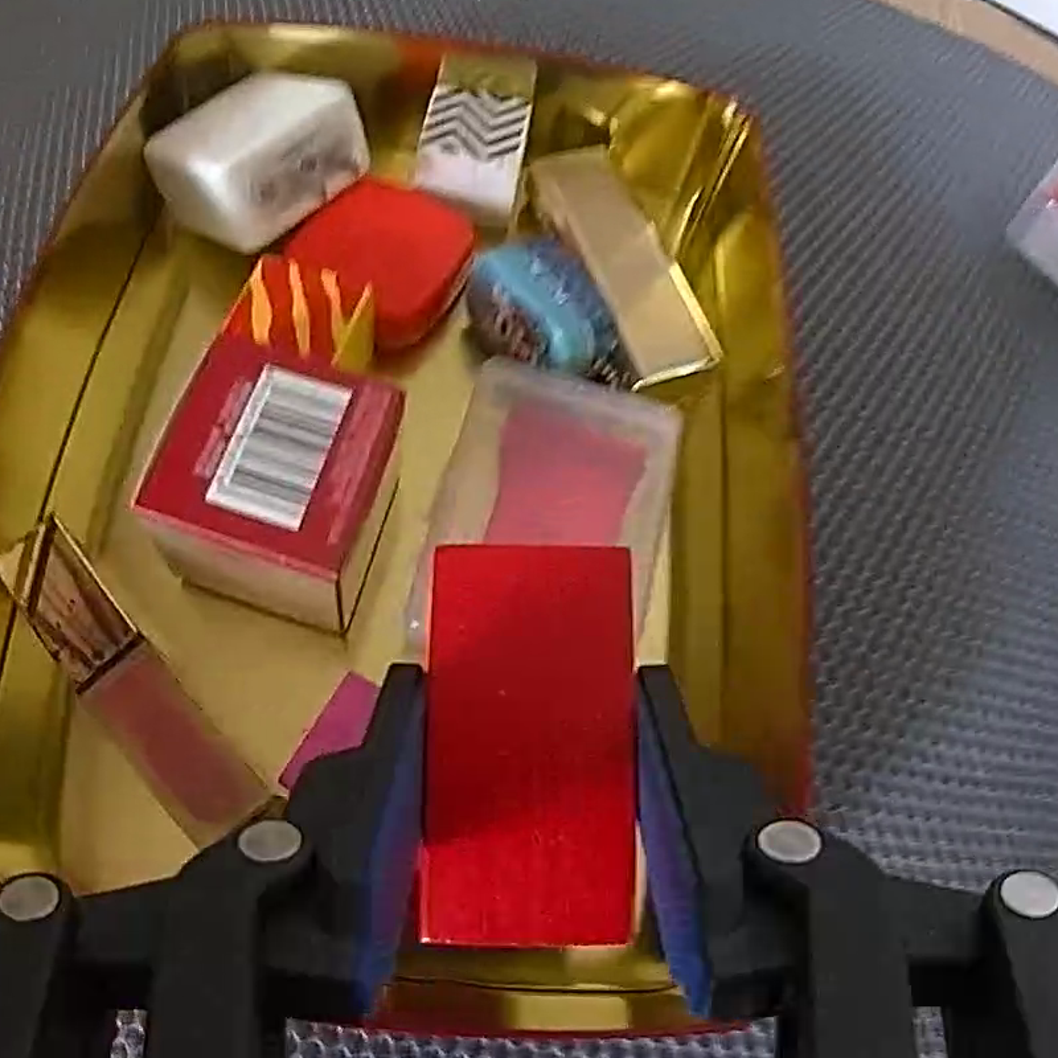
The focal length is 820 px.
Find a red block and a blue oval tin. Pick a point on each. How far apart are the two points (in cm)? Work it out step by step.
Red block: pixel (525, 735), depth ≈ 10.8 cm
Blue oval tin: pixel (549, 306), depth ≈ 20.4 cm
Gap across the image ≈ 7.8 cm
Depth gap = 20.4 − 10.8 = 9.6 cm
Straight-line distance = √(gap across the image² + depth gap²) = √(7.8² + 9.6²) = 12.4 cm
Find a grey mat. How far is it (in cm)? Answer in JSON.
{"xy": [1005, 511], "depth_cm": 23.7}
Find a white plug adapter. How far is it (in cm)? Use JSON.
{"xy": [258, 160], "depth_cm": 20.0}
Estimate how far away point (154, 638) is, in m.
0.186
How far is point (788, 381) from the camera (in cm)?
18.4
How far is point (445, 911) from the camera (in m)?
0.098
